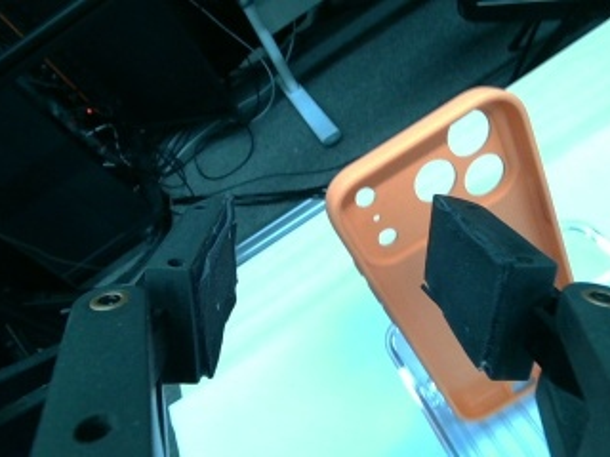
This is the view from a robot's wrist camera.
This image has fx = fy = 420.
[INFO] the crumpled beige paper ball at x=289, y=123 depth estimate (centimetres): not in frame
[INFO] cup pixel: not in the image
